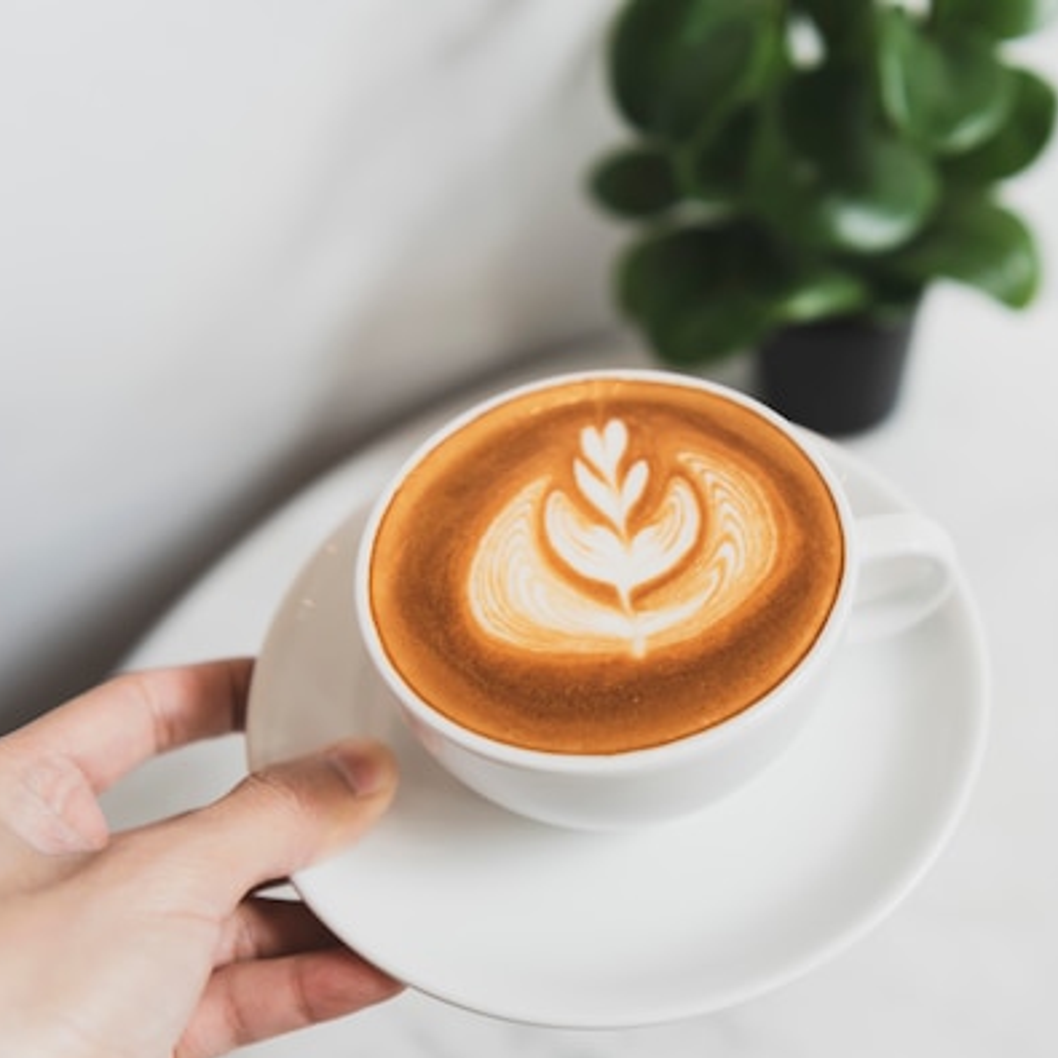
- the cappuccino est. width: 103 millimetres
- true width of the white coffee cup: 92 millimetres
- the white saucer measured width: 145 millimetres
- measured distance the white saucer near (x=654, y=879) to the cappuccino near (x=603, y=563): 69 millimetres
